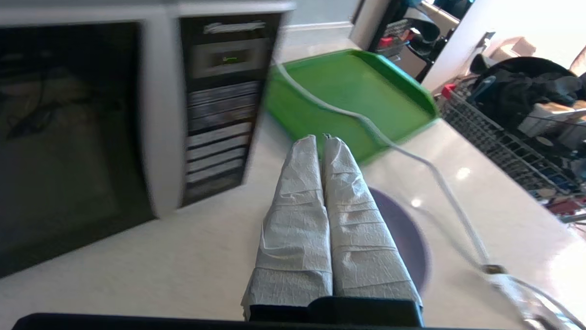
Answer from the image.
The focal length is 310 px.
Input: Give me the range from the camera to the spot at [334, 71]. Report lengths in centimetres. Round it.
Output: 79 centimetres from the camera.
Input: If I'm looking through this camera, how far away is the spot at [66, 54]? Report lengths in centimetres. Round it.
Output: The depth is 18 centimetres.
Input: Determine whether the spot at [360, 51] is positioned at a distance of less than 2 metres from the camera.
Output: Yep.
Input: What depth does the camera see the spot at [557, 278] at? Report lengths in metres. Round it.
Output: About 0.58 metres.
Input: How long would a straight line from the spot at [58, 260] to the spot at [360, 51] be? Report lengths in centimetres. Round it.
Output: Close to 81 centimetres.
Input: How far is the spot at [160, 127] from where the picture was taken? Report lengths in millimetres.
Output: I'd estimate 247 millimetres.
